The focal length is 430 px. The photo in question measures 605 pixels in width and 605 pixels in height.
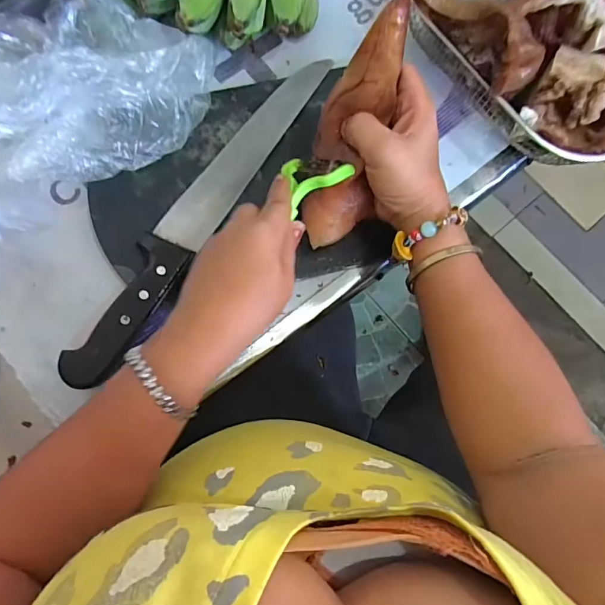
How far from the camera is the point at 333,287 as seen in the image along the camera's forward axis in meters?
0.405

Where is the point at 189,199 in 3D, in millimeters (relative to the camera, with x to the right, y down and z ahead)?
(-102, -91, 385)

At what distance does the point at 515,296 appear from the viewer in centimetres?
111.2

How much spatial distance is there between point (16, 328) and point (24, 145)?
15.8 cm

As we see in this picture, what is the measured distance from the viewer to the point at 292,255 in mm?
320

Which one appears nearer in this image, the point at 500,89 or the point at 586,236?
the point at 500,89

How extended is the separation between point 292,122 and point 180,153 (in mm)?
111

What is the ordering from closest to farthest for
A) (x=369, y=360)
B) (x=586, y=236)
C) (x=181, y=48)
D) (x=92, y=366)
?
(x=92, y=366) < (x=181, y=48) < (x=369, y=360) < (x=586, y=236)

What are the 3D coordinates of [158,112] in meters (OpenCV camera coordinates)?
(-0.124, -0.163, 0.375)

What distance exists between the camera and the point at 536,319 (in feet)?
3.623

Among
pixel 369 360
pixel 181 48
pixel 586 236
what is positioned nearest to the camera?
pixel 181 48

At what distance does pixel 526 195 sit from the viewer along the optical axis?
120.2 centimetres

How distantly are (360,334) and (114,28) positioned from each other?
823mm

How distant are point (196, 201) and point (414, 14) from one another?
26.2 cm

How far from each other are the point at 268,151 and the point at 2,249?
257 millimetres

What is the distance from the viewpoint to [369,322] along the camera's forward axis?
3.589 ft

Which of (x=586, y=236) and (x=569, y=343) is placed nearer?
(x=569, y=343)

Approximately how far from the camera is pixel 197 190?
1.273 feet

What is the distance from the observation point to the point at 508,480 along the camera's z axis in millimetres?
286

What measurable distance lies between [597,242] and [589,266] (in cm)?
6.6

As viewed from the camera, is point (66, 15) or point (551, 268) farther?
point (551, 268)

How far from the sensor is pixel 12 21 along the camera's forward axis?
1.229 feet

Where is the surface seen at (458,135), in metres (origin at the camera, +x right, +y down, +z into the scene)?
(0.156, -0.167, 0.454)
